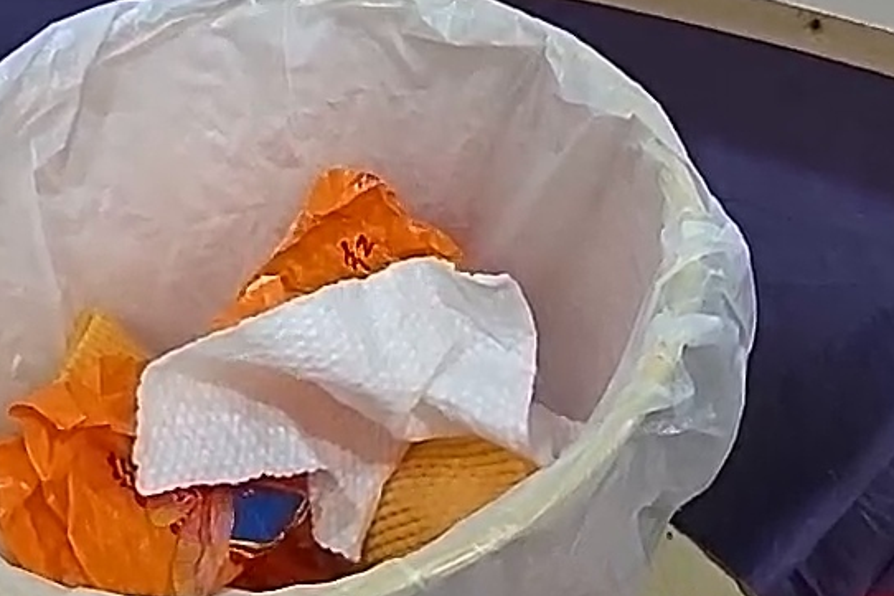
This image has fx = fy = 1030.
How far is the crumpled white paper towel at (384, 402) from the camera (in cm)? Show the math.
Actual span ≈ 12.1 cm
Edges: (173, 491), (537, 339)
Apparent span = sqrt((537 - 173)^2 + (491 - 339)^2) = 394 px
Distance = focal length * actual span / apparent span = 1030 * 12.1 / 394 = 31.6 cm
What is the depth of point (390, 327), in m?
0.306
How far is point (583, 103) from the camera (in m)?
0.290
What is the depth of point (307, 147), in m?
0.387
